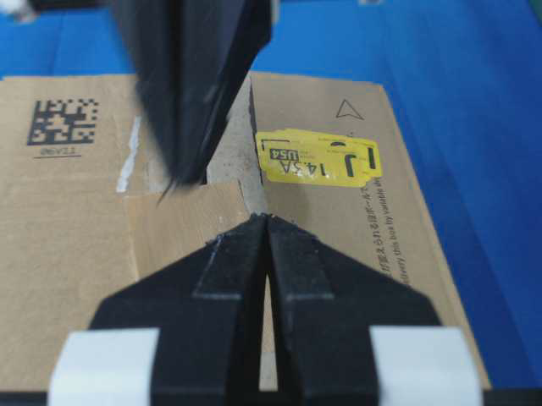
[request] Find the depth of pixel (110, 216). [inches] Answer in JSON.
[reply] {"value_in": 9.0}
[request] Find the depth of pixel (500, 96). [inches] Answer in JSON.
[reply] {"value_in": 18.9}
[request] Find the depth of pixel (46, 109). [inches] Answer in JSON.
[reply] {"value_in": 10.4}
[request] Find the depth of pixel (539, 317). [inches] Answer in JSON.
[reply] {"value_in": 13.4}
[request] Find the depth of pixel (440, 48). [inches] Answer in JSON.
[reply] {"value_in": 20.3}
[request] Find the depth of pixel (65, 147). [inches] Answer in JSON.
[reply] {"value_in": 9.8}
